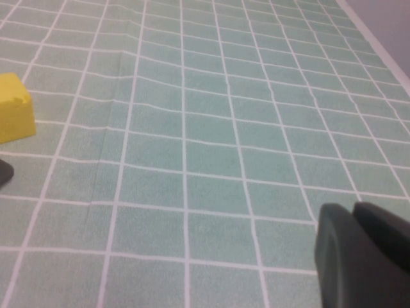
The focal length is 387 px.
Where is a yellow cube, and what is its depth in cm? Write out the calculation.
Position in the image: (13, 115)
Opposite edges: (17, 77), (17, 139)
Size in the image = 139 - 77 = 62 px
Physical size ~ 4.9 cm
Distance = focal length * physical size / size in the image = 387 * 4.9 / 62 = 30.6 cm
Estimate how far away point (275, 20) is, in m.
0.618
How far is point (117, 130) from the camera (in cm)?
34.6
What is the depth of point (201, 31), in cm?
53.4
